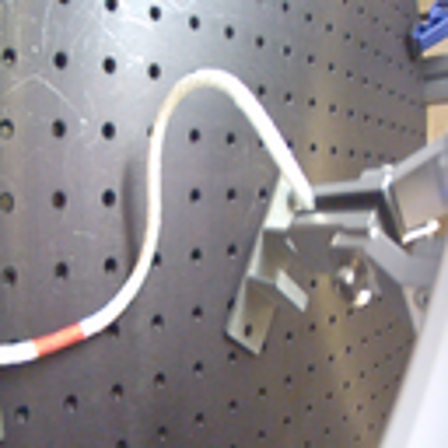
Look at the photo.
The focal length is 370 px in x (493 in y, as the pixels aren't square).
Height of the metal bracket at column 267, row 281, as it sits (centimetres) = 2.8
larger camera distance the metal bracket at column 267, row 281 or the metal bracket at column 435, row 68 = metal bracket at column 435, row 68
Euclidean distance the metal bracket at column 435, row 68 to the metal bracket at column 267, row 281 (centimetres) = 32.4
